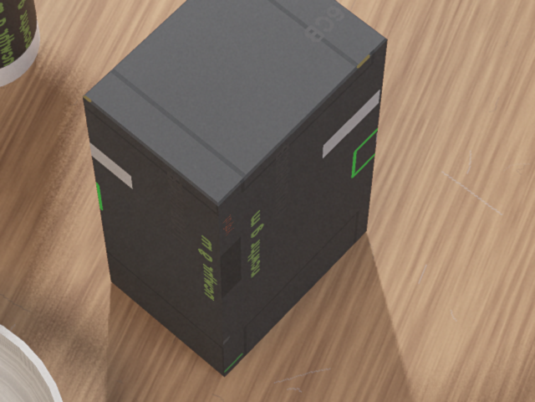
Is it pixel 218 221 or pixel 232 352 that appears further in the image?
pixel 232 352

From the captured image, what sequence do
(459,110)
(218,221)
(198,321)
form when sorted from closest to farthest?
(218,221) → (198,321) → (459,110)

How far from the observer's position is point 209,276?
0.782 m

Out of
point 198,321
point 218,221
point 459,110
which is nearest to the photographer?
point 218,221

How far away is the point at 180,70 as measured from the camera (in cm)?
74.4

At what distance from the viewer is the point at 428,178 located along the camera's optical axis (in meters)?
0.908

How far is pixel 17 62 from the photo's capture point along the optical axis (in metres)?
0.919

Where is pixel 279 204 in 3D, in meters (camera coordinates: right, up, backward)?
(0.005, -0.001, -0.774)

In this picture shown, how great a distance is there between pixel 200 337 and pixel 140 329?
38 mm

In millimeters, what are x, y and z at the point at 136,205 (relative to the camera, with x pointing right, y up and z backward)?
(-51, -2, -784)

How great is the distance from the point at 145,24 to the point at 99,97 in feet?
0.687

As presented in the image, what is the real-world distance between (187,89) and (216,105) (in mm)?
13

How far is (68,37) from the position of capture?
94.0 centimetres

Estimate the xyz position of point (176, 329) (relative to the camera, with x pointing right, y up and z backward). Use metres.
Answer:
(-0.039, -0.055, -0.863)

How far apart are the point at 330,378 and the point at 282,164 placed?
149 mm

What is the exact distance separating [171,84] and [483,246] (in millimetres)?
209

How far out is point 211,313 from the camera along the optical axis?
81.3cm

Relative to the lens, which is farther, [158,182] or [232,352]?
[232,352]

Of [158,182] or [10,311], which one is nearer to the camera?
[158,182]

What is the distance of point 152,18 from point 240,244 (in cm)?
21.0

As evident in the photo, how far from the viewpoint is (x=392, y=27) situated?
94.4cm

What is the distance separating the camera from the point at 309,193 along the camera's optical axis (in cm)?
79.4

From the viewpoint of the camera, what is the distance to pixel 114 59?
3.068ft
